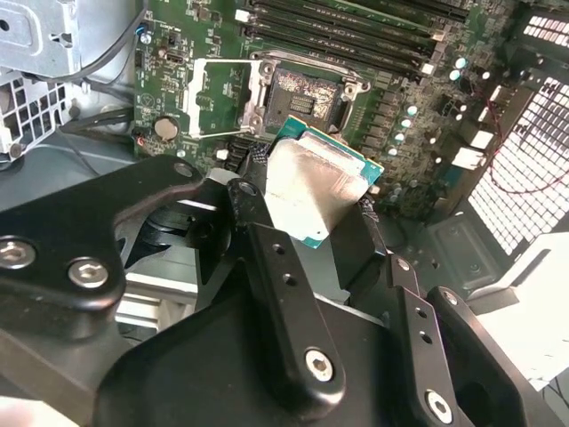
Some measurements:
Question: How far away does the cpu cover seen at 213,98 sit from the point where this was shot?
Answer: approx. 30.5 cm

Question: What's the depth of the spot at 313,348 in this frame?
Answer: approx. 6.4 cm

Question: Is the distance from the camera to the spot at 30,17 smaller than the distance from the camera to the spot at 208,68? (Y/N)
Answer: Y

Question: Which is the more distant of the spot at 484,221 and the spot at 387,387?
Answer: the spot at 484,221

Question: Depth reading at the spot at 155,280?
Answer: approx. 22.4 cm

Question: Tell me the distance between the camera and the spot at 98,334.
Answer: approx. 6.0 cm

